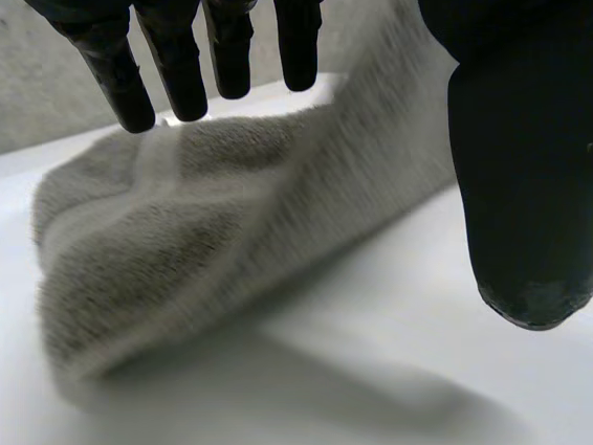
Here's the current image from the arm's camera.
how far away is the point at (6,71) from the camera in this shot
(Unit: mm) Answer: About 544mm.
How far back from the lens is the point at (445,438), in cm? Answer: About 15.7cm.
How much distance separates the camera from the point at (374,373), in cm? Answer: About 18.5cm.
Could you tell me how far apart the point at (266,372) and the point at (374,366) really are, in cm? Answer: About 5.0cm.
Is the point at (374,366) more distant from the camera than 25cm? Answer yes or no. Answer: No.
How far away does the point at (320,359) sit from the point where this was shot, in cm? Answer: About 19.3cm.
